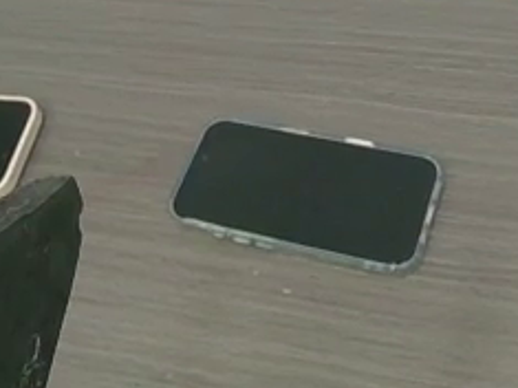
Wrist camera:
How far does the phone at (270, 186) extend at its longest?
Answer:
Around 149 millimeters, longest side.
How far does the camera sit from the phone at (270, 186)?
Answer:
Around 502 millimeters.
